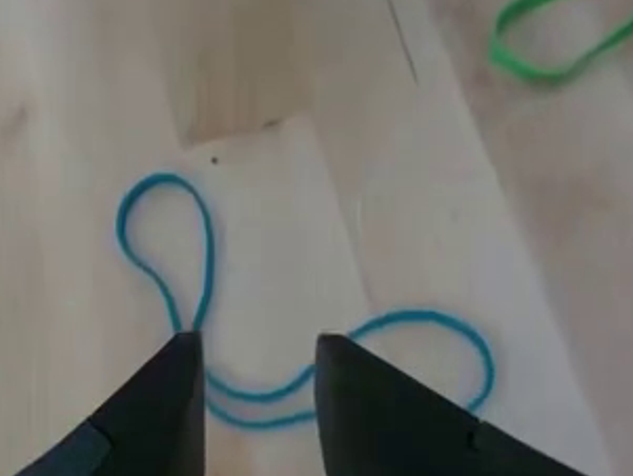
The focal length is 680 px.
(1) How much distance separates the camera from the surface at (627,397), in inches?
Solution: Roughly 7.5 inches from the viewpoint.
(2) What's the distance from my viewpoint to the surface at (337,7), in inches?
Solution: Estimated at 9.2 inches.
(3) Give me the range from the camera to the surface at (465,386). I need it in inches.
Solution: Maybe 7.6 inches.
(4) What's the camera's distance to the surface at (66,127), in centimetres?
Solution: The camera is 22.7 centimetres from the surface at (66,127).
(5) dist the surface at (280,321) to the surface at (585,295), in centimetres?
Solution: 8.3 centimetres or so.
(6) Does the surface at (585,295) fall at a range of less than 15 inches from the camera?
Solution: Yes
